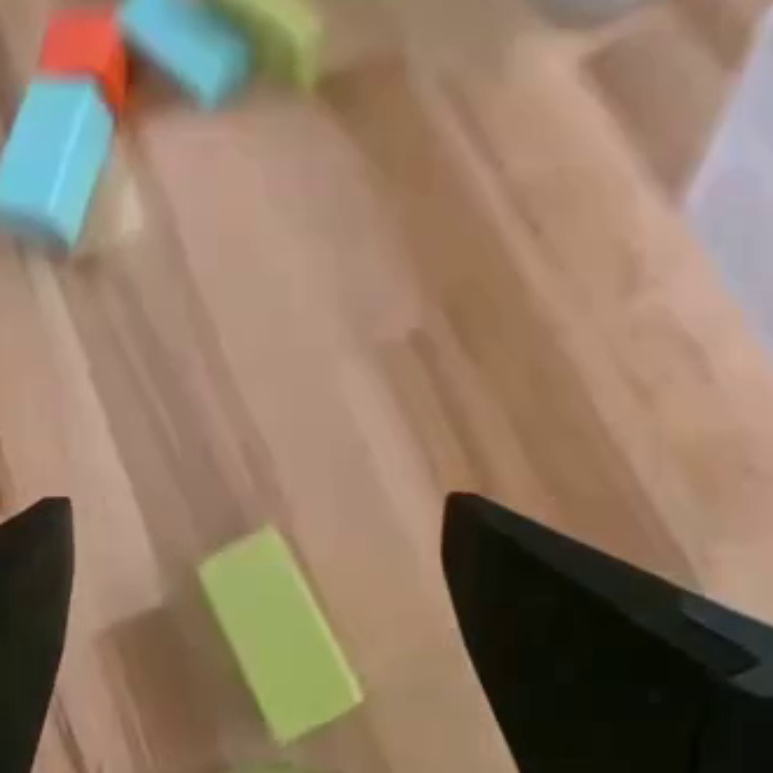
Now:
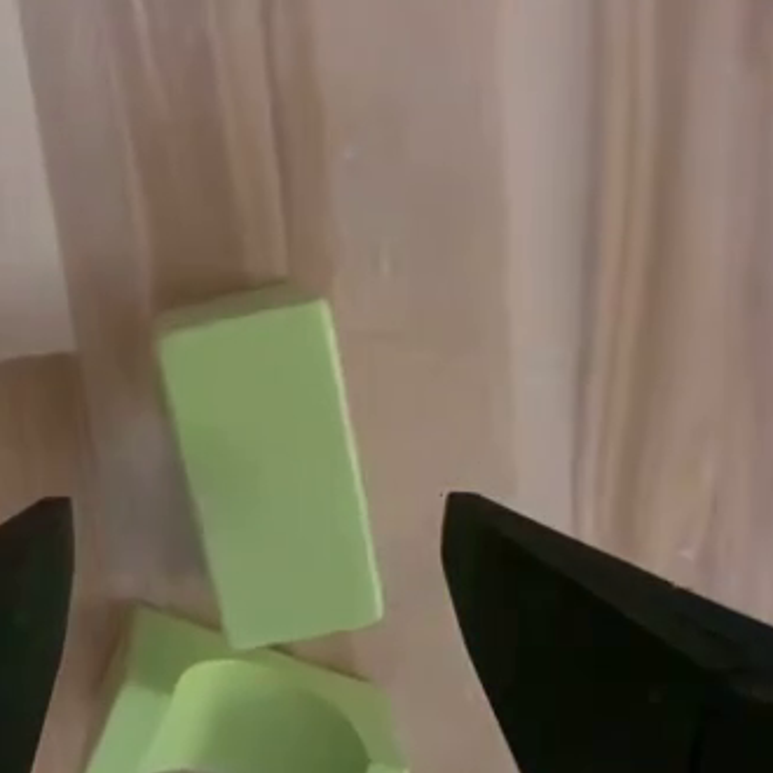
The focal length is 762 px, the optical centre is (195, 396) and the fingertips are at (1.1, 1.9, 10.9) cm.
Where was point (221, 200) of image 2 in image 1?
[224, 494]
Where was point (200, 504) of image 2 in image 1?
[241, 659]
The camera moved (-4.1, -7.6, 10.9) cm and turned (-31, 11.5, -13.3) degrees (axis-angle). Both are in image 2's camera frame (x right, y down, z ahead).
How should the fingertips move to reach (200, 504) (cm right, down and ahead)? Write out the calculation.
Match in image 1: (241, 659)
Lens distortion: small
Corrected for the turn = (241, 659) rotated by (31, -11.5, 13.3) degrees = (73, 223)
Parallax in y = 223 - 504 = -281 px
Pixels from centre = 223 - 396 = -173 px
Depth = (focal length * move down - pixels from centre * move ahead) / parallax = (762 * (-7.6) - (-173) * 10.9) / (-281) = (-5791.2 - (-1885.7)) / (-281) = -3905.5 / (-281) = 13.9 cm
Right of the camera = (x - centre x) * depth / focal length = (200 - 195) * 13.9 / 762 = 0.1 cm
Down from the camera = (y - centre y) * depth / focal length = (504 - 396) * 13.9 / 762 = 2.0 cm
From the fingertips = (right, down, depth) - fingertips = (0.1, 2.0, 13.9) - (1.1, 1.9, 10.9) = (-1.0, 0.1, 3.0) cm
Would closing now pinch that exact spot? no
